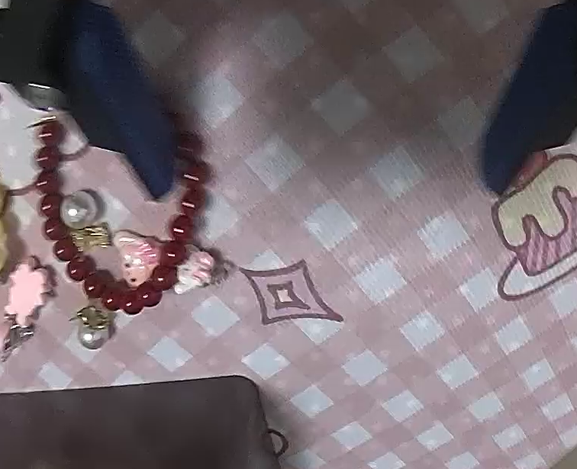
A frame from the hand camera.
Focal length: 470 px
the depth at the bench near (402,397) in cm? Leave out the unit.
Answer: 16.3
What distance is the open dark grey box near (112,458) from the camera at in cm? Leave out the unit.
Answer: 13.0
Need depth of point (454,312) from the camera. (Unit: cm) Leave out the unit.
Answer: 14.8
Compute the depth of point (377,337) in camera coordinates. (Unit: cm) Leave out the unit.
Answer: 15.3
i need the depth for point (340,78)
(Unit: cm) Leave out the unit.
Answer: 12.2
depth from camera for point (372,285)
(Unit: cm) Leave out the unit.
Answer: 14.6
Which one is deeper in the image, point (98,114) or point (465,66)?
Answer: point (465,66)
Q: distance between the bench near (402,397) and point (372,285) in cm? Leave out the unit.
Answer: 5.0
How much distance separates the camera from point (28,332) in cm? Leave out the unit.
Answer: 15.7
